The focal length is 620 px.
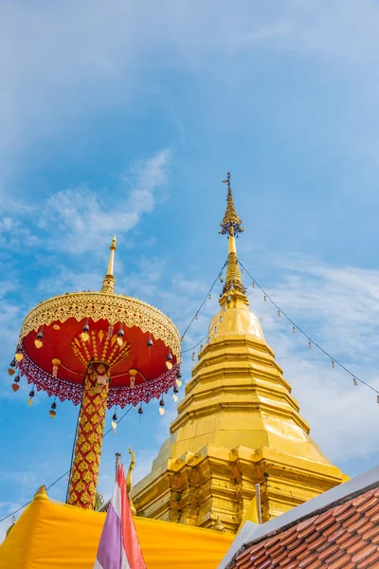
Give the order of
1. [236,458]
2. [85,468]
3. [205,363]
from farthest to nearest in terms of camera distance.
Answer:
[205,363]
[236,458]
[85,468]

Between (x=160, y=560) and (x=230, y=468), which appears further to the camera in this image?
(x=230, y=468)

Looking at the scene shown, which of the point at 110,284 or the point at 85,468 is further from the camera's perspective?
the point at 110,284

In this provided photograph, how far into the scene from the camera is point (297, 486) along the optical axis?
1206 centimetres

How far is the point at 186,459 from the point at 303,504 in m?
7.84

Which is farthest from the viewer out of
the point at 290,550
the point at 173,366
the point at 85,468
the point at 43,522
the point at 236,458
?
the point at 236,458

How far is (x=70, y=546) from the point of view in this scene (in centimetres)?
514

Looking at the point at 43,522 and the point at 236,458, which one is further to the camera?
the point at 236,458

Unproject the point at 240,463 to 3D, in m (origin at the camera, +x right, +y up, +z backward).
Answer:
(0.97, -3.43, -11.84)

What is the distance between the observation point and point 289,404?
50.1 feet

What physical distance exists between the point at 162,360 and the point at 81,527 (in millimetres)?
3841

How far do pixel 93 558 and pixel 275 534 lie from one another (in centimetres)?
158

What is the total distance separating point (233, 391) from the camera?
14.6 metres

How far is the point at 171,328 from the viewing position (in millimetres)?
8492

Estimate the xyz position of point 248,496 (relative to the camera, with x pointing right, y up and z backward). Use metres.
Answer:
(1.13, -4.04, -11.75)

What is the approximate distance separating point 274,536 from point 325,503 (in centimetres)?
50

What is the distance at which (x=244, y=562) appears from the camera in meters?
4.55

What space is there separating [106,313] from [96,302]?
0.20 m

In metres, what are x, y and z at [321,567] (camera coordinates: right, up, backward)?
(0.79, -1.69, -3.69)

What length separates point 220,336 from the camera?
16578mm

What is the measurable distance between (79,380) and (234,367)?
651 centimetres

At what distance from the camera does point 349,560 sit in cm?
355

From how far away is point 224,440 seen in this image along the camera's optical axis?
12.8 meters
